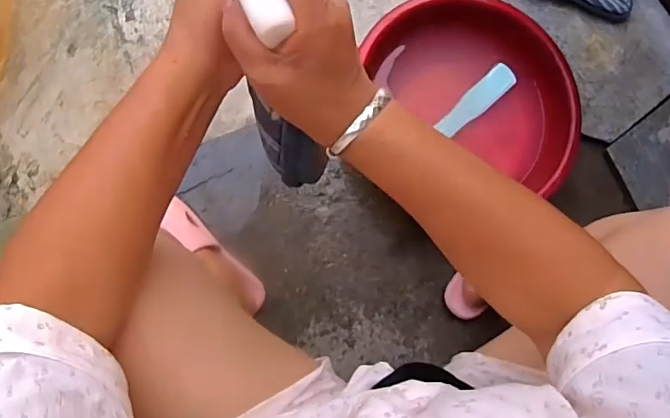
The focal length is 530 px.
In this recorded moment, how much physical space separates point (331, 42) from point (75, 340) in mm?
229

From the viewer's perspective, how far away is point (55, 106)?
897 millimetres

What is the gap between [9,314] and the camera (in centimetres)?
25.3

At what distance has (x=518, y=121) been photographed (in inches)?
34.50

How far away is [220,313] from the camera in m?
0.440

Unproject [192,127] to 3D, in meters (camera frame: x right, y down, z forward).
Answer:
(-0.094, -0.052, 0.335)

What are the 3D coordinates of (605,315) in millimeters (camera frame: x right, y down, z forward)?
(161, 71, 285)

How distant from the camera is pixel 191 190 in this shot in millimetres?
834

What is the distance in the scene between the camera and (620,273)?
0.309 m

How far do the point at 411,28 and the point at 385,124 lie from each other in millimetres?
521

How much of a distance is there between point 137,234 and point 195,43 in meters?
0.128

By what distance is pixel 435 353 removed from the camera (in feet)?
2.736

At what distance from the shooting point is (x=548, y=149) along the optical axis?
0.818 metres

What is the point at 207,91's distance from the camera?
0.334 metres

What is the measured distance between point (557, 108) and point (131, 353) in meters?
0.721

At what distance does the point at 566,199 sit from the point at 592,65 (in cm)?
27.1

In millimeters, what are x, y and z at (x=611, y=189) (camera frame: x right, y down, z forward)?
(503, -17, 870)
